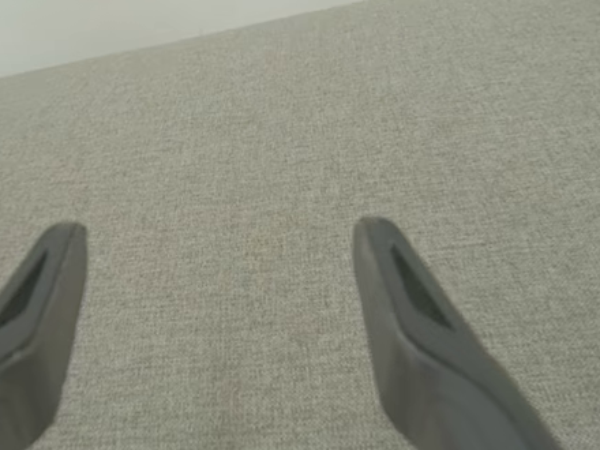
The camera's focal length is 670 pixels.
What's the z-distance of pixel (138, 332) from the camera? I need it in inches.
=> 8.2 in
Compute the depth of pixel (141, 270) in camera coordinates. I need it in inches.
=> 9.1 in
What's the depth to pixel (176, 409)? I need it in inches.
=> 7.3 in
